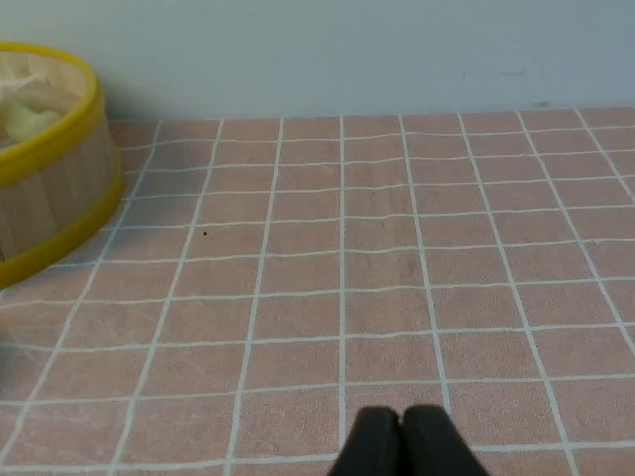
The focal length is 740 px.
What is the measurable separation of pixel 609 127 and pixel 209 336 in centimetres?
32.2

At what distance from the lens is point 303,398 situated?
0.313 metres

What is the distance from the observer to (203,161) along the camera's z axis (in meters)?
0.491

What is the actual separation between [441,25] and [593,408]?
30.8 centimetres

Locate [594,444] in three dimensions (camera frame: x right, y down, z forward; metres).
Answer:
(0.108, 0.080, 0.283)

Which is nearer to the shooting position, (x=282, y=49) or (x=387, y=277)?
(x=387, y=277)

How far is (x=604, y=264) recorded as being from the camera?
1.241 ft

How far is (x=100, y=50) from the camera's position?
1.730ft

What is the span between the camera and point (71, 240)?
412mm

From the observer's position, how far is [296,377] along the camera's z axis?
0.323 meters

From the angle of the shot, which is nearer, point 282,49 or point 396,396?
point 396,396

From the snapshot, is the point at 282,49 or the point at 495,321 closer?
the point at 495,321

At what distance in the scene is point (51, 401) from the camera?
1.052ft

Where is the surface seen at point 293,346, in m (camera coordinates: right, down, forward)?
(-0.011, 0.050, 0.340)

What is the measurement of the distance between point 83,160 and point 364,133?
0.193 metres

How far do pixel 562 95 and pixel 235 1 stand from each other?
0.242 metres

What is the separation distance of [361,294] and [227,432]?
10.2 cm

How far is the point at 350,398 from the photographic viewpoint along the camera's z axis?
31.1cm

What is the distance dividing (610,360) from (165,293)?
0.703 feet

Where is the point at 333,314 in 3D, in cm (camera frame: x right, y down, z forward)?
(0.8, 3.7, 35.7)

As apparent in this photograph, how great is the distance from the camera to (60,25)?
51.7 cm
